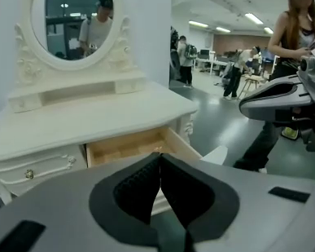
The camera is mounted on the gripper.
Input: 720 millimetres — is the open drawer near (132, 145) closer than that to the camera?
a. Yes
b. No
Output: a. Yes
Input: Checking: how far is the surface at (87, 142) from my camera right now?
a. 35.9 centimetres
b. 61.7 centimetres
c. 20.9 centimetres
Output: a. 35.9 centimetres
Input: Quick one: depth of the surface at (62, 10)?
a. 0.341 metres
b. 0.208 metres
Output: a. 0.341 metres
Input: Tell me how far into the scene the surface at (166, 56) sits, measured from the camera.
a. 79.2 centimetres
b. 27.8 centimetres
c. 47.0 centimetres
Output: a. 79.2 centimetres
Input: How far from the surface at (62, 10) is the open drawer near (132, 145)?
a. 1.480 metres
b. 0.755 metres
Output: b. 0.755 metres
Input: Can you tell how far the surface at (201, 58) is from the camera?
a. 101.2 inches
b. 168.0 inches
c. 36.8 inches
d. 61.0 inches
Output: b. 168.0 inches
